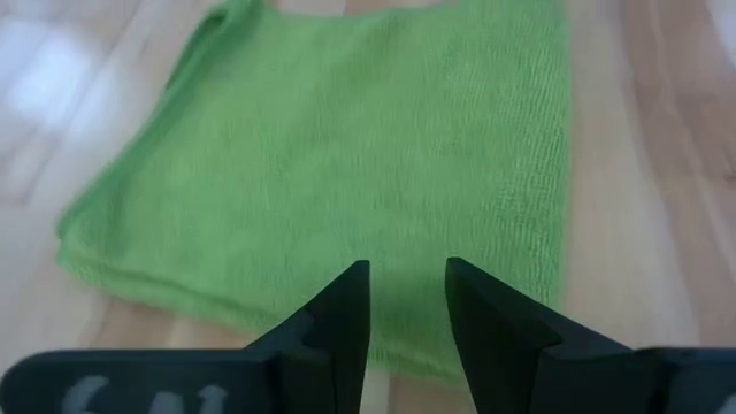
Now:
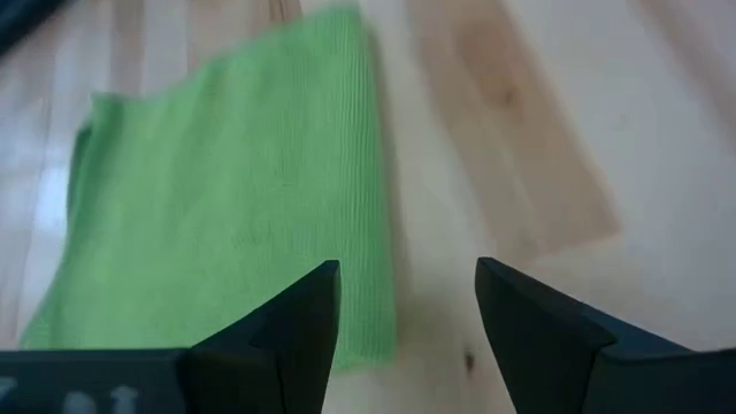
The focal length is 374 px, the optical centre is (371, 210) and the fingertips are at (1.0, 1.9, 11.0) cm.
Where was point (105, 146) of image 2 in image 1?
[224, 40]
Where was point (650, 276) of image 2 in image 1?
out of view
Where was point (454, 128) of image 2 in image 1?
[664, 183]
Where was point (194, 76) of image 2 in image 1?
[358, 18]
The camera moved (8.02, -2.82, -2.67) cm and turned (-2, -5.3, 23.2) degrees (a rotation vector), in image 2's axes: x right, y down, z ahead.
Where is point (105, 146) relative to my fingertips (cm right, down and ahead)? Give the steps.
In image 1: (224, 40)
Lens distortion: small
With the camera's turn undone = (224, 40) rotated by (2, 5.3, -23.2) degrees = (205, 95)
Shift in x = 205 - 105 = 100 px
Pixels from centre = 205 - 371 = -166 px
Depth = (focal length × move right - pixels from centre × move ahead) / shift = (374 × 8.02 - (-166) × (-2.67)) / 100 = (2999.48 - 443.22) / 100 = 2556.26 / 100 = 25.6 cm
Right of the camera ≈ -18.5 cm
Down from the camera ≈ -4.5 cm
Offset = (right, down, depth) - fingertips = (-18.5, -4.5, 25.6) - (1.0, 1.9, 11.0) = (-19.5, -6.4, 14.6) cm
If I closed now, would that point be between the fingertips? no
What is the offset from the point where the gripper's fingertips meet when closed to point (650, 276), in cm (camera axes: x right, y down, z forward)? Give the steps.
In image 1: out of view, so can't triangulate
Depth ≈ 11.8 cm
Right of the camera = (x - centre x) × depth / focal length = (650 - 371) × 11.8 / 374 = 8.8 cm
Down from the camera = (y - centre y) × depth / focal length = (276 - 210) × 11.8 / 374 = 2.1 cm
Offset = (right, down, depth) - fingertips = (8.8, 2.1, 11.8) - (1.0, 1.9, 11.0) = (7.8, 0.2, 0.8) cm
If I closed now, would that point be between the fingertips? no
